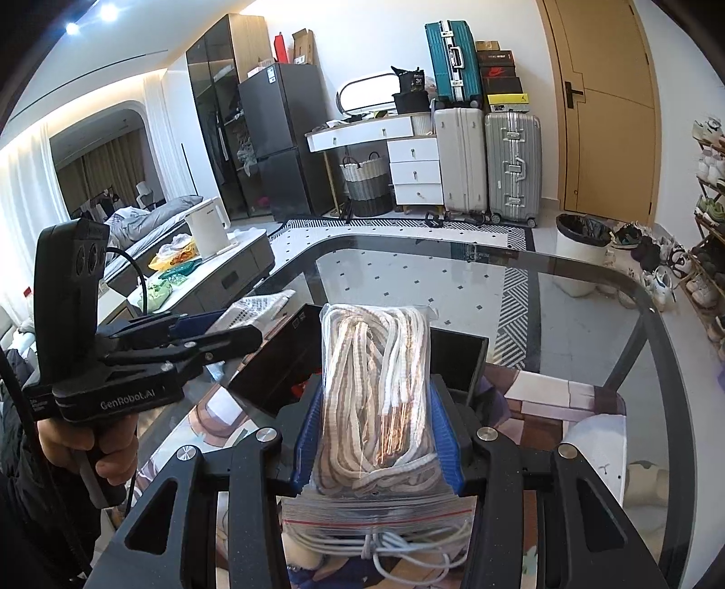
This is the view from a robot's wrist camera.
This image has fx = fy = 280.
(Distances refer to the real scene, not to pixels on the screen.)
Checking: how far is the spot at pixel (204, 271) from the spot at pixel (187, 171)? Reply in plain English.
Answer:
approx 2.76 metres
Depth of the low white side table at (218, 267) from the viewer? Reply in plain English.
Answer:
It's about 0.89 metres away.
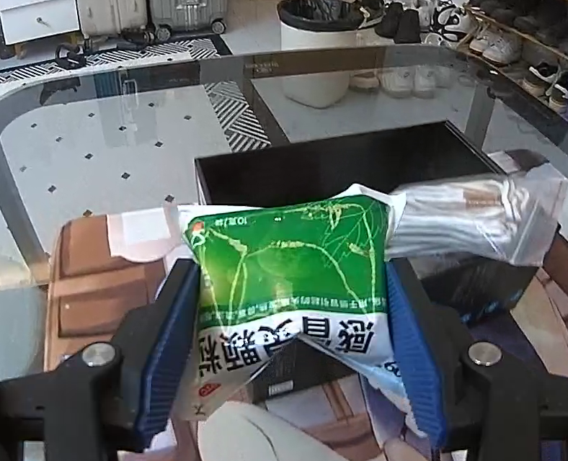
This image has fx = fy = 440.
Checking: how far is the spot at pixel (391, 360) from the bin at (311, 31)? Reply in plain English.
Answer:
approx 1.14 metres
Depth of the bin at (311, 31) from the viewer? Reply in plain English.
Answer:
It's about 1.10 metres away.
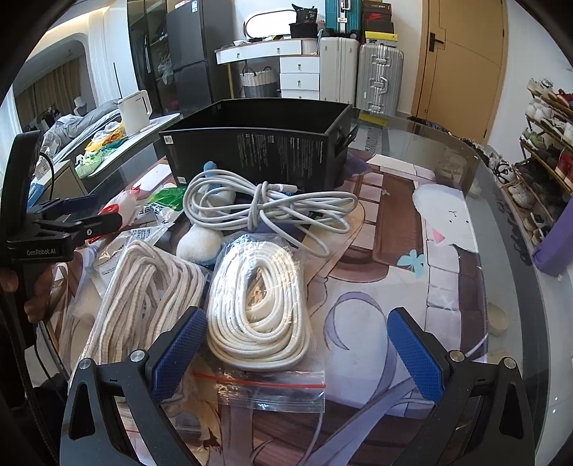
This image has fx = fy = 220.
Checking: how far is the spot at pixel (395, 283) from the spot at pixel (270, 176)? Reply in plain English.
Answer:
approx 0.13 metres
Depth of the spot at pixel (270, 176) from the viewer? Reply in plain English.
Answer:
It's about 0.17 metres away.
